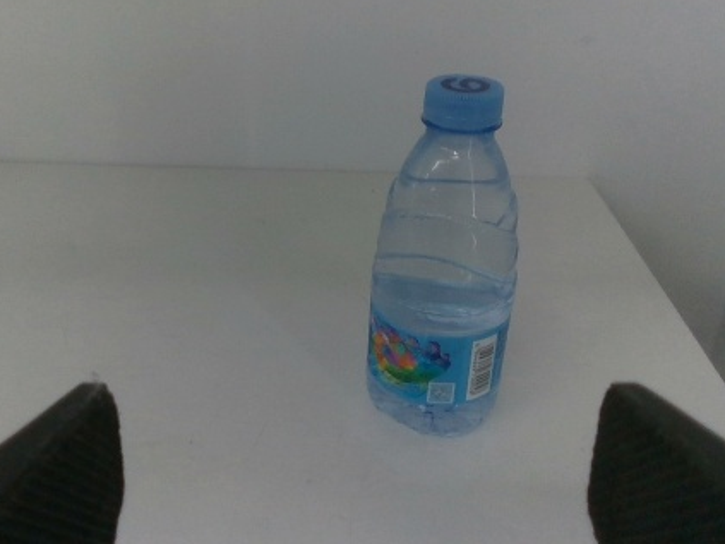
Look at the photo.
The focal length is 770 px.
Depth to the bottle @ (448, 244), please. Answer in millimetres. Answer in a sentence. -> The depth of the bottle @ (448, 244) is 326 millimetres.
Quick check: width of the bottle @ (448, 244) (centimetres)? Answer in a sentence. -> Side to side, the width of the bottle @ (448, 244) is about 6.1 centimetres.
